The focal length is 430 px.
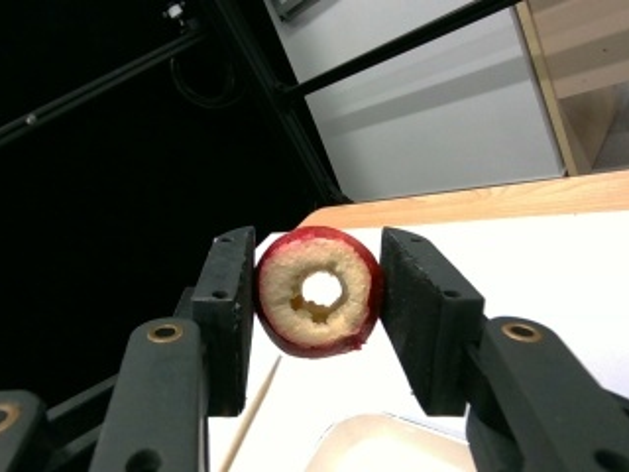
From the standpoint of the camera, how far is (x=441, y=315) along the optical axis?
7.3 cm

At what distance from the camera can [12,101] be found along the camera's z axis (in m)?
1.075

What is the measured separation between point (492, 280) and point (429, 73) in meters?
1.362

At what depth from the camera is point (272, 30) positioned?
1.532 meters

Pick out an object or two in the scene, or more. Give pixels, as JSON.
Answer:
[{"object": "cored red fruit ring", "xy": [319, 292]}]

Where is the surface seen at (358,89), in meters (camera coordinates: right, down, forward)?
(0.172, -0.579, 1.703)

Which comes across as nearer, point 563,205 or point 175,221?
point 563,205

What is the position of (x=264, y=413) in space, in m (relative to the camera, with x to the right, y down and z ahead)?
(-0.040, 0.140, 0.333)

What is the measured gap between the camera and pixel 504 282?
1.086 ft

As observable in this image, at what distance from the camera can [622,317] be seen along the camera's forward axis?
26.0 cm

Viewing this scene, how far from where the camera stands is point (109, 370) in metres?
1.219

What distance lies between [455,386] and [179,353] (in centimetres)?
4.8

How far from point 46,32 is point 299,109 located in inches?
34.33

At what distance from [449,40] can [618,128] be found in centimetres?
84.8

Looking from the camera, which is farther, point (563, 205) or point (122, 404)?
point (563, 205)

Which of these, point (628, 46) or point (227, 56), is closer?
point (628, 46)

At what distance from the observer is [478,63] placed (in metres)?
1.433

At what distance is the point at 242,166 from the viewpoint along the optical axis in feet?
5.236
